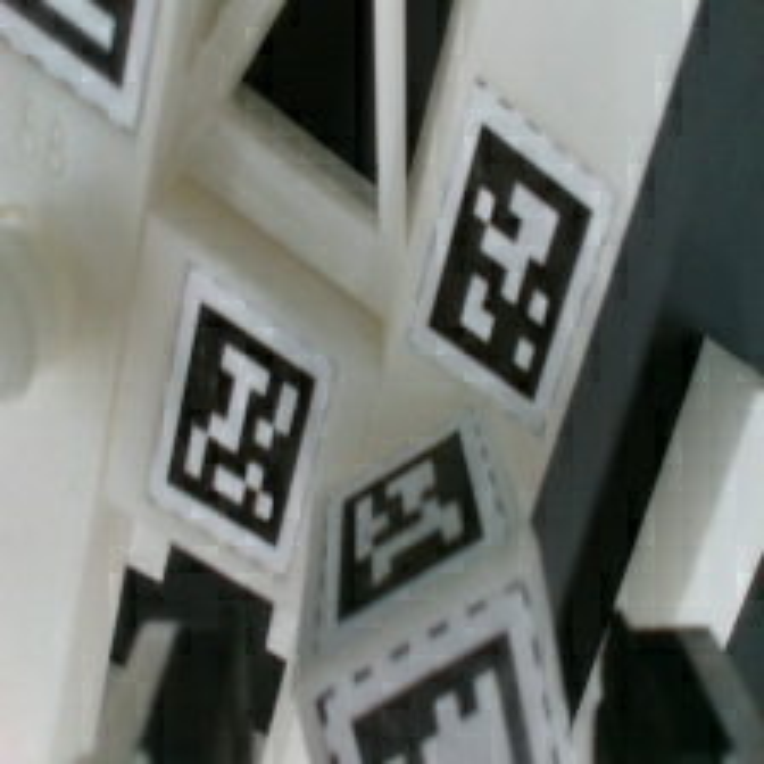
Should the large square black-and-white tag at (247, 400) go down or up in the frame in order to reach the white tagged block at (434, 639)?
down
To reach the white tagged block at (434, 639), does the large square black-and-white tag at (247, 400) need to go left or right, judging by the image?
right
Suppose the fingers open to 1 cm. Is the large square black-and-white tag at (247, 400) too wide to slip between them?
yes
